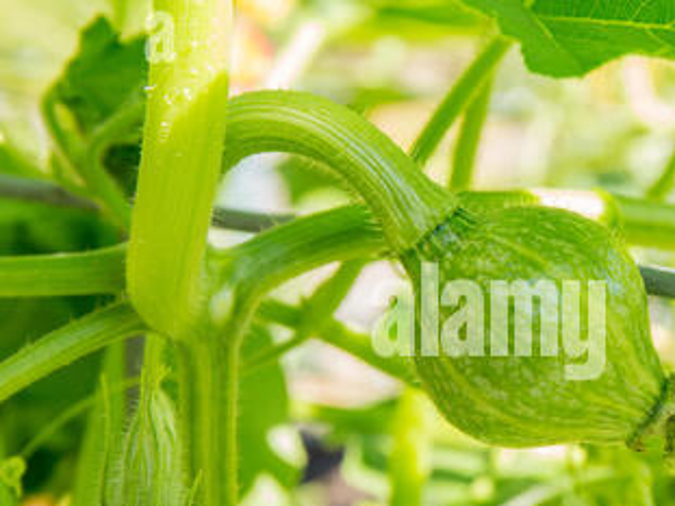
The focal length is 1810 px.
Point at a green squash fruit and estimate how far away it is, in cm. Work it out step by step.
Pixel: (532, 329)
Edges: (426, 235), (643, 422)
Size in the image = sqrt((643 - 426)^2 + (422 - 235)^2) = 286 px
True size: about 6.3 cm
Distance = focal length * true size / size in the image = 1810 * 6.3 / 286 = 39.9 cm
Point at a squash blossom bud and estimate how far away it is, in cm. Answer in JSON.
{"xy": [146, 478], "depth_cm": 41.6}
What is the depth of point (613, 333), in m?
0.40
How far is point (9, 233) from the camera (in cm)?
61.0
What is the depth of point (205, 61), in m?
0.38
